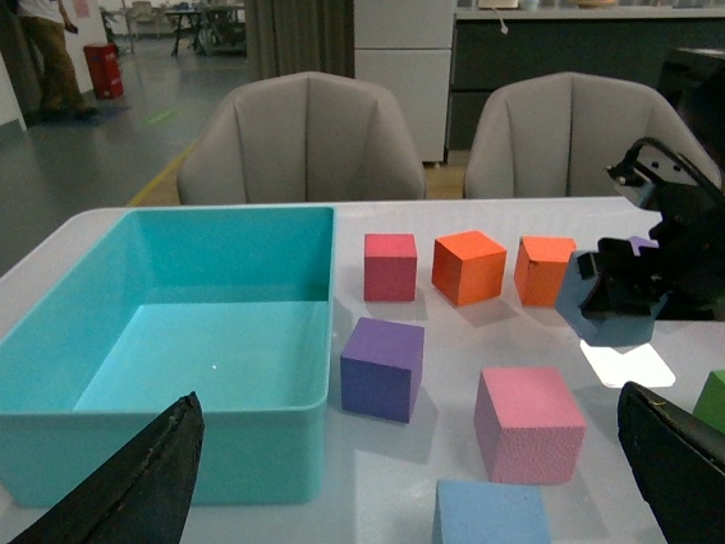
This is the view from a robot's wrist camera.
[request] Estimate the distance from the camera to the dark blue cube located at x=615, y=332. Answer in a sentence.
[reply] The depth is 15.6 in.
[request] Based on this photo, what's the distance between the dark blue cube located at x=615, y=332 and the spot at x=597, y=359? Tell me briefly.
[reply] roughly 4.7 in
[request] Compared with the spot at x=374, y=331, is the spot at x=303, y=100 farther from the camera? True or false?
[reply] True.
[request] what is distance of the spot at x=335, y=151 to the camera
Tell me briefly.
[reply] Depth: 40.5 in.
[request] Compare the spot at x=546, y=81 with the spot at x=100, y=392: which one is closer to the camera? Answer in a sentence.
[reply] The spot at x=100, y=392 is closer to the camera.
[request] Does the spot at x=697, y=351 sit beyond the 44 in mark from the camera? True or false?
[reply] False.
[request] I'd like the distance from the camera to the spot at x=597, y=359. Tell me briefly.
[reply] Depth: 19.8 in.
